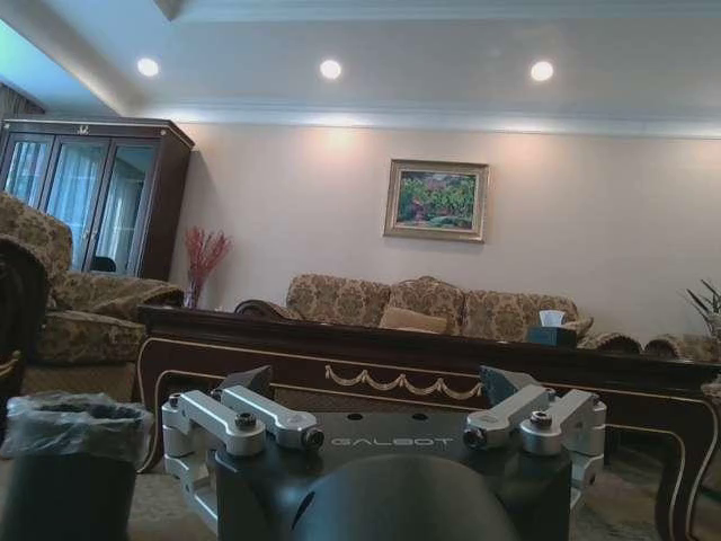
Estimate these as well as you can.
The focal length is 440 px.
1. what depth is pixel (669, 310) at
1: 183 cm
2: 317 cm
2: 317 cm
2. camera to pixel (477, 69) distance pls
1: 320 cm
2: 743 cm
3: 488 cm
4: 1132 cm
1: 320 cm
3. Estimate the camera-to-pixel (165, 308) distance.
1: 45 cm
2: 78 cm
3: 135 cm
3: 135 cm
